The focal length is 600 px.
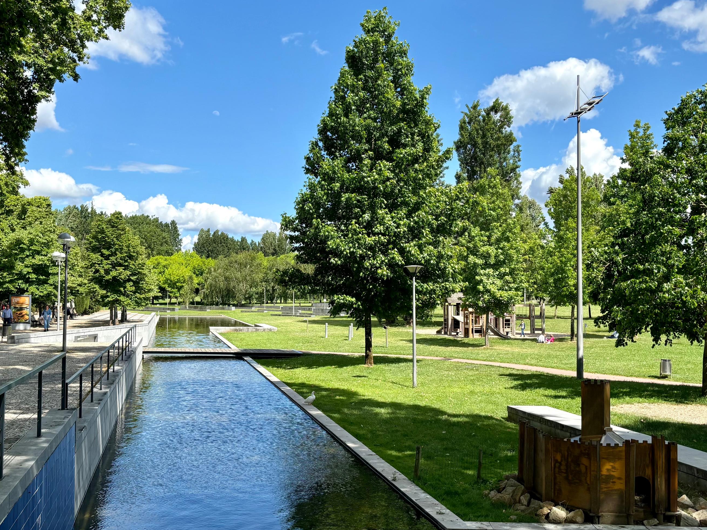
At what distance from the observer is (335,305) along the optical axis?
23.5 meters

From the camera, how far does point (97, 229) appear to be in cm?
5111

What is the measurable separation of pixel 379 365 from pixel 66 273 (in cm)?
1283

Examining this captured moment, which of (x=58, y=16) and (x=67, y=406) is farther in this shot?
(x=58, y=16)

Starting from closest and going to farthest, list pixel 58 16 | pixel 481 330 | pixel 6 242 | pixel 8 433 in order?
pixel 8 433, pixel 58 16, pixel 6 242, pixel 481 330

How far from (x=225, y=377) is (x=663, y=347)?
2694cm

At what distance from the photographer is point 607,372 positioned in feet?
77.2

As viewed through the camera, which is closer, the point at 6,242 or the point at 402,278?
the point at 402,278

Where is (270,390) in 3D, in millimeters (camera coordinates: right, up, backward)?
(-2682, -4037, -19287)

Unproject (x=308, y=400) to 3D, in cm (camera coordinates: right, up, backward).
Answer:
(-126, -377, -1671)

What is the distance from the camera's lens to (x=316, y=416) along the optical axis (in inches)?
579

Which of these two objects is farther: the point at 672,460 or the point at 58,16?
the point at 58,16

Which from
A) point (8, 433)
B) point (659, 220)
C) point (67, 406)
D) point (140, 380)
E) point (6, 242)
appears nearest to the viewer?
point (8, 433)

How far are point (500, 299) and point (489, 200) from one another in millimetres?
8046

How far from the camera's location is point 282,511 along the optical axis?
8683mm

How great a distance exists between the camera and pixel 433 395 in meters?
17.8

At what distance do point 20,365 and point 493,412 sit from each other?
12.9 meters

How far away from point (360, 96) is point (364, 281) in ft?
24.0

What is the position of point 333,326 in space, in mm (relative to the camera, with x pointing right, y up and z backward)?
(-1792, -5360, -52546)

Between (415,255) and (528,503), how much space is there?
555 inches

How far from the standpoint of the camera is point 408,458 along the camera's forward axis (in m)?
11.0

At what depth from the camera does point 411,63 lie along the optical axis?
2445cm

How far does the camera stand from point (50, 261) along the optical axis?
37831 mm
